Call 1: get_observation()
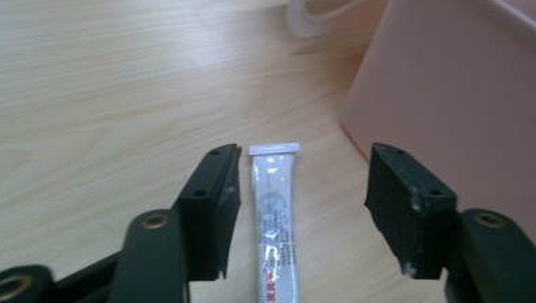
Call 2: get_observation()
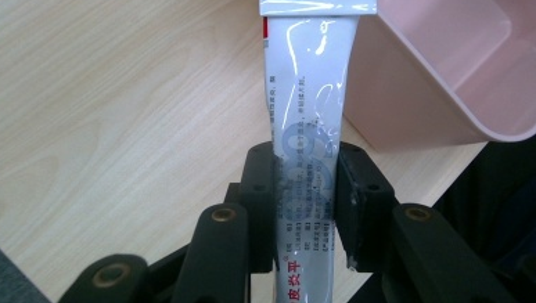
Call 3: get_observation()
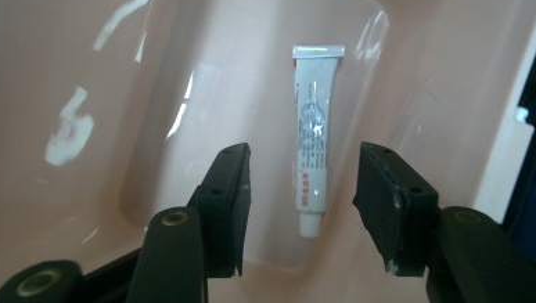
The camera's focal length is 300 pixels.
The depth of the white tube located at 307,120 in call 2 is 9.1 centimeters.
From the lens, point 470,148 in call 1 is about 14.3 centimeters away.
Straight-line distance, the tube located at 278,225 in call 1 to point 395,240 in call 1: 9.1 centimeters.
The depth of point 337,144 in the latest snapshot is 21.7 centimeters.
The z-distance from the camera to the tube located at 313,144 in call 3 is 21.2 centimeters.
